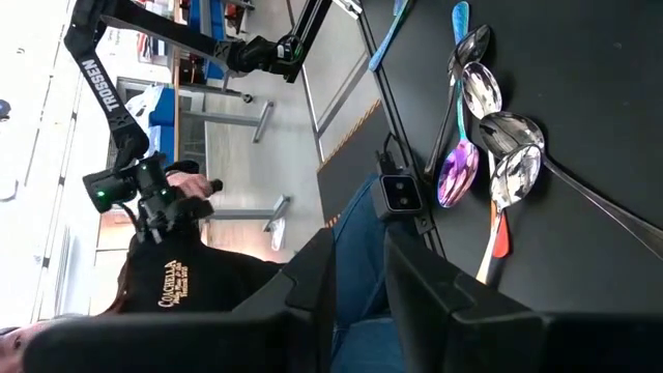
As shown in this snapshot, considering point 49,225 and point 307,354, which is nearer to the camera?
point 307,354

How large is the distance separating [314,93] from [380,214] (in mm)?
2346

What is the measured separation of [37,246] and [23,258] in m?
0.14

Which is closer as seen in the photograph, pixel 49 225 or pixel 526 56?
pixel 526 56

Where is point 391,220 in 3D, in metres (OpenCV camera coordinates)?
(0.066, 0.035, 0.358)

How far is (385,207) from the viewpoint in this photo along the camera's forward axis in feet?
1.14

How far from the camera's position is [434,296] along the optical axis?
0.07 m

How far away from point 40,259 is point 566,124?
416.6 cm

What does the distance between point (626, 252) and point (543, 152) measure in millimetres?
83

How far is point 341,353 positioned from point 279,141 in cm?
277.7

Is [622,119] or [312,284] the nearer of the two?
[312,284]

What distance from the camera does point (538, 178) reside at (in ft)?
0.84

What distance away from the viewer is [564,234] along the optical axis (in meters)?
0.24

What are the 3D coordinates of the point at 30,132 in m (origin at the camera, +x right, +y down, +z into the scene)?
(-2.877, -0.528, 3.197)

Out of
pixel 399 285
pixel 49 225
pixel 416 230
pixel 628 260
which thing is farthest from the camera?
pixel 49 225

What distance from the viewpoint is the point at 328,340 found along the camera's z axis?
75mm

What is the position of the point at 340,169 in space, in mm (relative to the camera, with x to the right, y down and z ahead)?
(71, -111, 2129)

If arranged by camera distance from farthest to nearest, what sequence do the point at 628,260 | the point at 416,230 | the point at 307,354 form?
1. the point at 416,230
2. the point at 628,260
3. the point at 307,354

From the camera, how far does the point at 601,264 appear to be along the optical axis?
0.714 ft

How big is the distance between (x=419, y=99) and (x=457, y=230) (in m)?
0.16

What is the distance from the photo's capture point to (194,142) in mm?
3703

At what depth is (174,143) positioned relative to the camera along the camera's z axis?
2736mm

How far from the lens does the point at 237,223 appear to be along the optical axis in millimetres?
3495
